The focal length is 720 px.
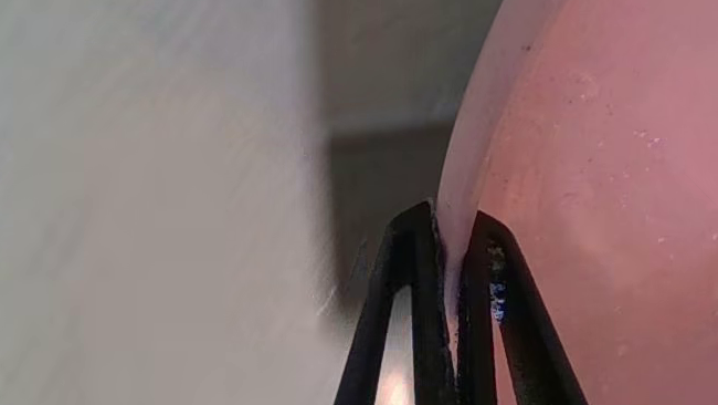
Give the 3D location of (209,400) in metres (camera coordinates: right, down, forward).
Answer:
(-0.061, 0.080, 0.286)

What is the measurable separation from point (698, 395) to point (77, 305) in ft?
0.68

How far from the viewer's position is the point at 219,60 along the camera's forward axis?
0.25 metres

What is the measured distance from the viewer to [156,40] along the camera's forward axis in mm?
239

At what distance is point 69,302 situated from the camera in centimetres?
25.2

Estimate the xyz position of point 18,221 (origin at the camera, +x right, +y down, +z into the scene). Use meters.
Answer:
(-0.113, 0.007, 0.237)

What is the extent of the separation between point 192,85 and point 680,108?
0.15 metres

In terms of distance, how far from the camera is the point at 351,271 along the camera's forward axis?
294 millimetres

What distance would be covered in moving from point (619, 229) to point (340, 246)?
0.405 feet

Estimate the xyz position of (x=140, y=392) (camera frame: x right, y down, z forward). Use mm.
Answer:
(-84, 74, 272)

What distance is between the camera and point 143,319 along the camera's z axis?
0.27 meters

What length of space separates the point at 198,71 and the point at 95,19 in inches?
1.40

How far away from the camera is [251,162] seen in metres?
0.27

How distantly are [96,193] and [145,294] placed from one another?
0.04m

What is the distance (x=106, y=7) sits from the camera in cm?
23.0

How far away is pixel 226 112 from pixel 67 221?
0.216ft

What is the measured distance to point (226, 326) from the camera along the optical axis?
0.917 ft

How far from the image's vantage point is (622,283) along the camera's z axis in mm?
196
